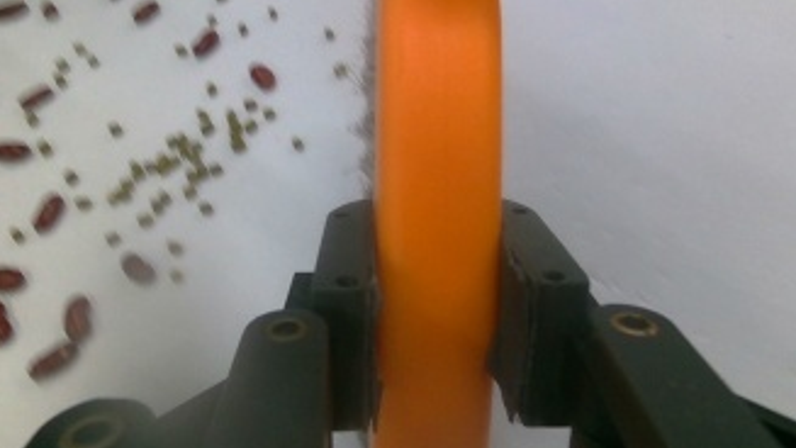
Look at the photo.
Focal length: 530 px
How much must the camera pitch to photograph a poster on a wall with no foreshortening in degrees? 62 deg
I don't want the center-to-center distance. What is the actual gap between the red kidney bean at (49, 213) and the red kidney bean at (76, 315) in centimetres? 3.5 centimeters
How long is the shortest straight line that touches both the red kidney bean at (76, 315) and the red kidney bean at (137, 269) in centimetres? 1.5 centimeters
